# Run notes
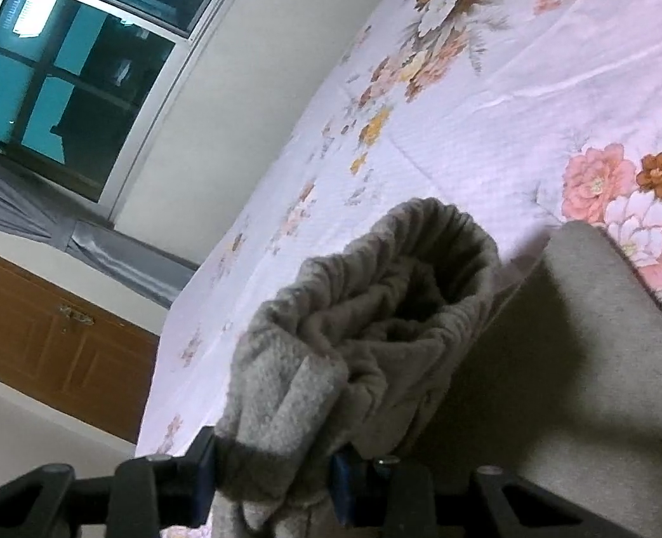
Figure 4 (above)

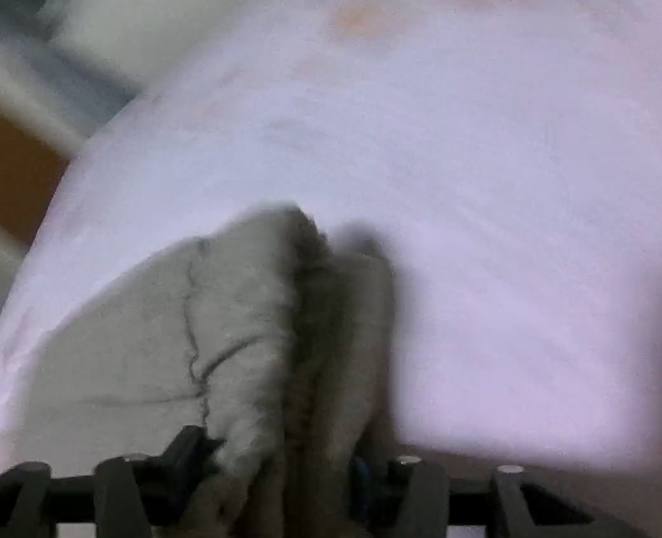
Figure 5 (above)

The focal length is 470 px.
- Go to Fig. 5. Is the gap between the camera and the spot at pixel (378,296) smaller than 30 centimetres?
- yes
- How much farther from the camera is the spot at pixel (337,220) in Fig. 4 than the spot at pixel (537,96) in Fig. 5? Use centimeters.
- 40 centimetres
